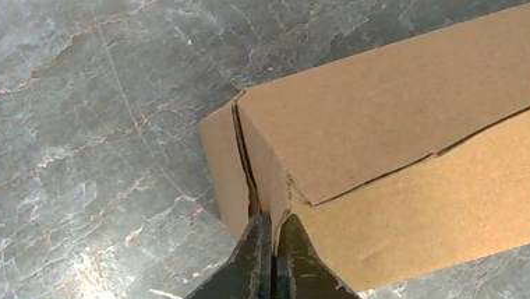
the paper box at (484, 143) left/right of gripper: right
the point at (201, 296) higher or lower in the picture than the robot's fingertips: lower
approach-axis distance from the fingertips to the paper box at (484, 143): 2cm
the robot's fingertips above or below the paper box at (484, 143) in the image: below
